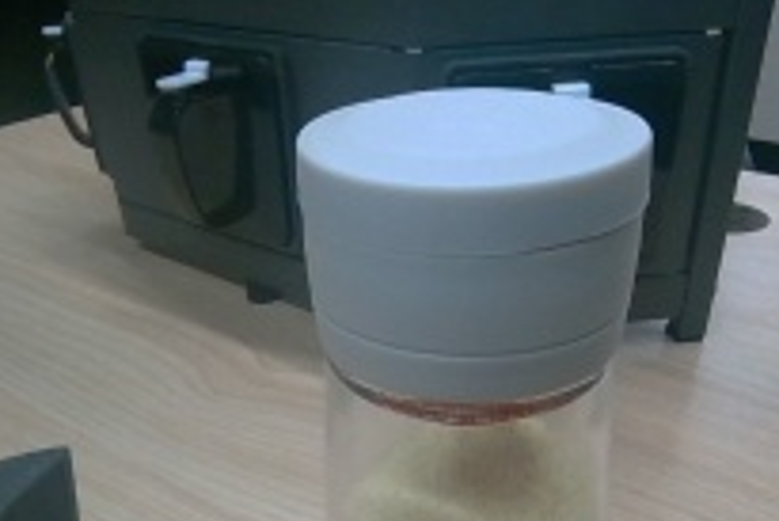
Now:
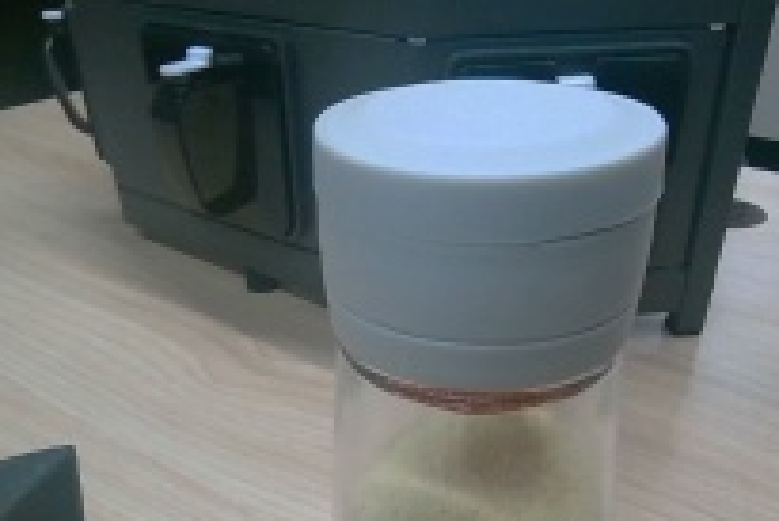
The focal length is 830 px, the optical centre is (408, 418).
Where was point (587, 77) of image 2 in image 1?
[582, 85]
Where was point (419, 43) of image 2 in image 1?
[416, 53]
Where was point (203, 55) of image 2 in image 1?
[200, 67]
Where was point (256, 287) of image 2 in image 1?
[256, 298]
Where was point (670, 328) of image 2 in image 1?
[672, 335]
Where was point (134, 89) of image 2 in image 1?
[133, 102]
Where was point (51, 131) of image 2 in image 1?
[53, 145]
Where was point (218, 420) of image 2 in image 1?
[217, 432]
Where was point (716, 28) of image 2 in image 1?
[712, 33]
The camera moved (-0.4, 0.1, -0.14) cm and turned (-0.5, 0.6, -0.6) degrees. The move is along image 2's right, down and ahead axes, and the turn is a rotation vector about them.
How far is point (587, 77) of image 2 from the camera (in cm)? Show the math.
Same point in image 1: (582, 85)
Lens distortion: small
Without the rotation = (582, 85) rotated by (0.5, -0.6, 0.6) degrees = (577, 79)
Disparity in x = 577 - 587 = -10 px
Pixels from centre = 577 - 408 = 169 px
Depth = (focal length * move right - pixels from centre * move ahead) / disparity = (830 * (-0.4) - 169 * (-0.14)) / (-10) = (-332 - (-23.66)) / (-10) = -308.34 / (-10) = 30.8 cm
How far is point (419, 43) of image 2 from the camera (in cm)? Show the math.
Same point in image 1: (416, 53)
Lens distortion: small
Without the rotation = (416, 53) rotated by (0.5, -0.6, 0.6) degrees = (411, 44)
Disparity in x = 411 - 419 = -8 px, too small to triangulate
Depth by eye ~ 31.4 cm
